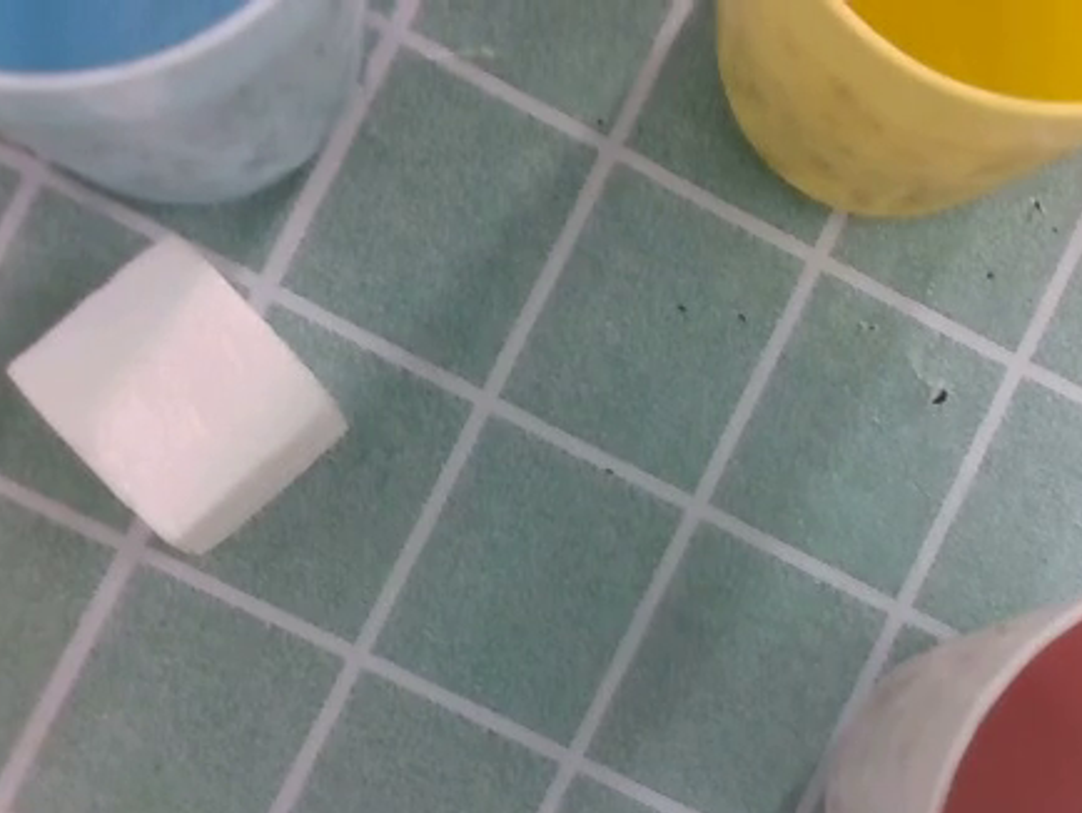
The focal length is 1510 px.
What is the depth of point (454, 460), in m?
0.270
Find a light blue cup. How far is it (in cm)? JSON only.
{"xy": [170, 101], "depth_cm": 20.2}
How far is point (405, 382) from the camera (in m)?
0.270
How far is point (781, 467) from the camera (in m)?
0.276
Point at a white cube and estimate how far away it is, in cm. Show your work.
Position in the image: (165, 380)
Edges: (95, 472), (262, 322)
Apparent size = √((262 - 95)² + (472 - 322)²) = 224 px
Actual size ≈ 3.4 cm
Distance = focal length × actual size / apparent size = 1510 × 3.4 / 224 = 22.9 cm
